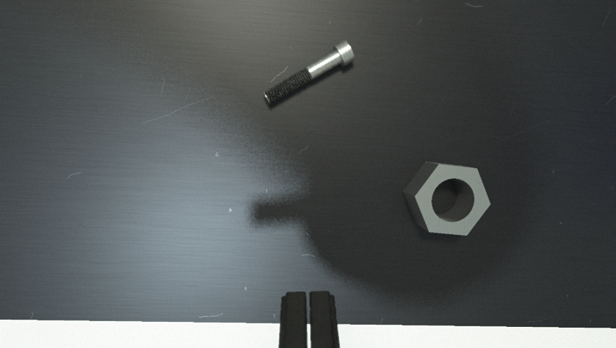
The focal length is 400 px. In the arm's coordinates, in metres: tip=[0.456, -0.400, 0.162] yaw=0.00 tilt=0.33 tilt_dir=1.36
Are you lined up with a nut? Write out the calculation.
Nut: at (464, 204)
Spot straight below the gripper: (294, 240)
Gap right in the image: about 0.100 m
Gap up in the image: about 0.021 m
Image right, in the arm's axes = (cos(yaw), sin(yaw)) = (cos(0.00), sin(0.00)) = (1.000, 0.000)
Image up, in the arm's axes = (-sin(yaw), cos(yaw)) = (0.000, 1.000)
Move = gap right * image right + gap up * image up = 0.100 * (1.000, 0.000) + 0.021 * (0.000, 1.000) = (0.100, 0.021) m
Target = tip + move = (0.456, -0.400) + (0.100, 0.021) = (0.556, -0.379) m
Length of the move = sqrt(0.100^2 + 0.021^2) = 0.102 m
Lined up (within 0.02 m)? 0.102 >= 0.02, so no
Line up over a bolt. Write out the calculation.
Bolt: at (313, 70)
Spot straight below the gripper: (294, 240)
Gap right in the image: about 0.013 m
Gap up in the image: about 0.098 m
Image right, in the arm's axes = (cos(yaw), sin(yaw)) = (cos(0.00), sin(0.00)) = (1.000, 0.000)
Image up, in the arm's axes = (-sin(yaw), cos(yaw)) = (0.000, 1.000)
Move = gap right * image right + gap up * image up = 0.013 * (1.000, 0.000) + 0.098 * (0.000, 1.000) = (0.013, 0.098) m
Target = tip + move = (0.456, -0.400) + (0.013, 0.098) = (0.469, -0.302) m
Length of the move = sqrt(0.013^2 + 0.098^2) = 0.099 m
Lined up already (within 0.02 m)? 0.099 >= 0.02, so no
